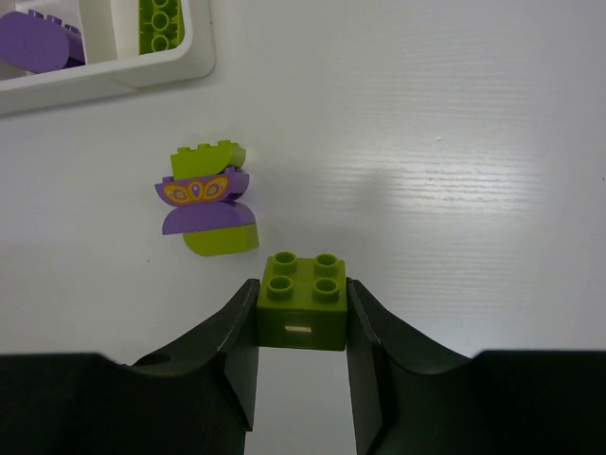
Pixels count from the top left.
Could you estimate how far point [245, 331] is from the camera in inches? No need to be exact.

4 in

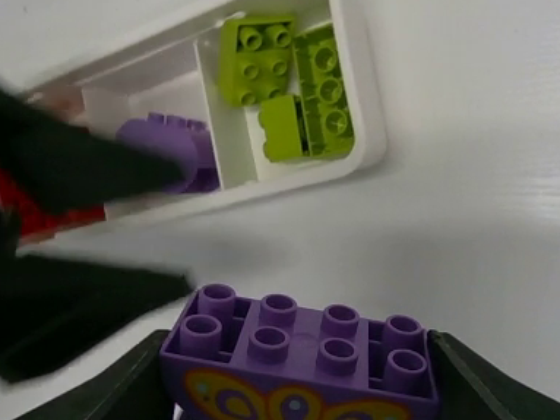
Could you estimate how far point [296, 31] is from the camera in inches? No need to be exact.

12 in

